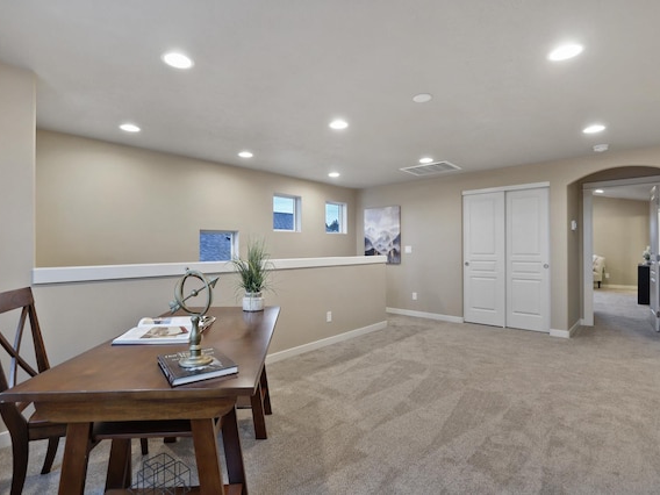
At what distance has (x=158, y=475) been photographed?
75.2 inches

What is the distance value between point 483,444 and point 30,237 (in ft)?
9.93

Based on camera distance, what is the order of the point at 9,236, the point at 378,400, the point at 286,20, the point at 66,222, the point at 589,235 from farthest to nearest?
the point at 589,235 → the point at 66,222 → the point at 378,400 → the point at 9,236 → the point at 286,20

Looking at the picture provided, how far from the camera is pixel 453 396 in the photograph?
2801mm

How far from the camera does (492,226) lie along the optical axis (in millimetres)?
5267

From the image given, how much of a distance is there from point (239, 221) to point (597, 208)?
377 inches

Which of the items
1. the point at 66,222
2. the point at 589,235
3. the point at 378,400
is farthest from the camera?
the point at 589,235

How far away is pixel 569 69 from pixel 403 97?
1.05 meters

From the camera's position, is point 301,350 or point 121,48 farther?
point 301,350

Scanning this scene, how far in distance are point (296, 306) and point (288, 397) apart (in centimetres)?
121

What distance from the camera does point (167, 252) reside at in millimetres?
4293

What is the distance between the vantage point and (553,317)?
4707 mm

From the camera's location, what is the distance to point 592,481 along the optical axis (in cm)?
179

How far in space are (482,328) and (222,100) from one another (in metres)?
4.42

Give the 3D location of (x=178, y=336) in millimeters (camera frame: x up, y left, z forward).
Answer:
(-394, 671, 1632)

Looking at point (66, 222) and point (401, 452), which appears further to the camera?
point (66, 222)

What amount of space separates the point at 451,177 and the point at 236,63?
165 inches

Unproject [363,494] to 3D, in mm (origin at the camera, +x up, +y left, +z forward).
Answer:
(-1166, -157, 1725)

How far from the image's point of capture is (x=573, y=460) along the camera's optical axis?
6.43ft

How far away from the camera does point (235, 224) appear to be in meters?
4.97

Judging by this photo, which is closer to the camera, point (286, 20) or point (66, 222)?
point (286, 20)

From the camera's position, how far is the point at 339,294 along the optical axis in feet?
14.5

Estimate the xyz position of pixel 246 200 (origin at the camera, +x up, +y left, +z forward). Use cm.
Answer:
(65, 115, 512)
